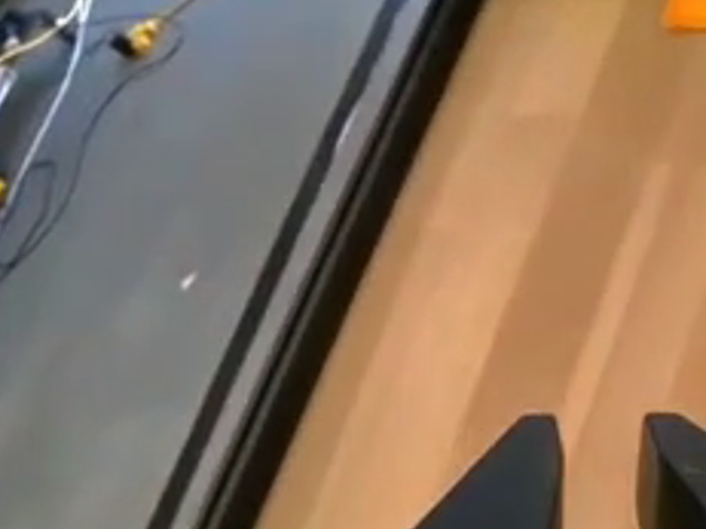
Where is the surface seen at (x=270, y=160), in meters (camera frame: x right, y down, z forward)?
(-0.165, -0.217, 2.151)

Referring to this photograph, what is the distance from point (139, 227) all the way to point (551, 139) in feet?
6.632

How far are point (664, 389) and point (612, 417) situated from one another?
23 millimetres

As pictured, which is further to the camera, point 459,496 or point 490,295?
point 490,295

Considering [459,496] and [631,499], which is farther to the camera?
[631,499]

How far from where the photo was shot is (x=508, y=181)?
0.470 meters

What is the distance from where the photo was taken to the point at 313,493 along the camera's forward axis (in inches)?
18.18

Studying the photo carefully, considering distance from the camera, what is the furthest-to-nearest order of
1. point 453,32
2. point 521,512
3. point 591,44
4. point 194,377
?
point 194,377, point 453,32, point 591,44, point 521,512

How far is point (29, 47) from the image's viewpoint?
316.7cm

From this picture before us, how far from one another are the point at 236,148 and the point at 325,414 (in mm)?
1829

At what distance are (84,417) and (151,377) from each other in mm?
211

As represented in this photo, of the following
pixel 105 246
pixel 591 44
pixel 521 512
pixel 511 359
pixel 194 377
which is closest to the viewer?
pixel 521 512

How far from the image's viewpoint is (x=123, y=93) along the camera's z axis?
109.35 inches

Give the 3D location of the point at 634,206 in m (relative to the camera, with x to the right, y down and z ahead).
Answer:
(0.120, -0.025, 0.411)

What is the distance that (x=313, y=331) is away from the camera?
1.642 feet

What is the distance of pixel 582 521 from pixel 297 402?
177 millimetres

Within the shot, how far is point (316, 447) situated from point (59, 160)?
2.522m

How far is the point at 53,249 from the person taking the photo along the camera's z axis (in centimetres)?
263.9

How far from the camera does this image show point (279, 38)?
92.97 inches

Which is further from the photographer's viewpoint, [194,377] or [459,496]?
[194,377]

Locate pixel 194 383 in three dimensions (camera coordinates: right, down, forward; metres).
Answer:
(-0.300, 0.233, 1.981)

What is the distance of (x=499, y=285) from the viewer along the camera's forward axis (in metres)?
0.443

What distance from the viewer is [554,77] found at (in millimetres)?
481
